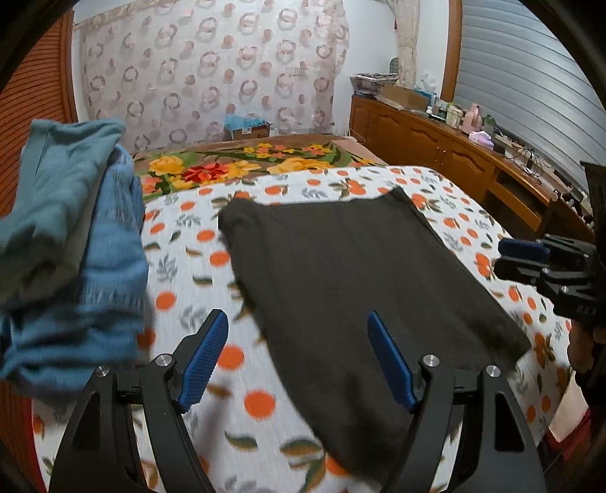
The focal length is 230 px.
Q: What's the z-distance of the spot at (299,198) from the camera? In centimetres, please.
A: 29.1cm.
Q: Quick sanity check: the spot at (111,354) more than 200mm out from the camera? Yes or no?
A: No
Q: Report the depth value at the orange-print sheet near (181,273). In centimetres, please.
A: It's roughly 20.1cm from the lens.
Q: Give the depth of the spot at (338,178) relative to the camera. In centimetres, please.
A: The depth is 33.5cm.
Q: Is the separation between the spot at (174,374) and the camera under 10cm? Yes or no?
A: Yes
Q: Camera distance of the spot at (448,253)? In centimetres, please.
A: 21.9cm.
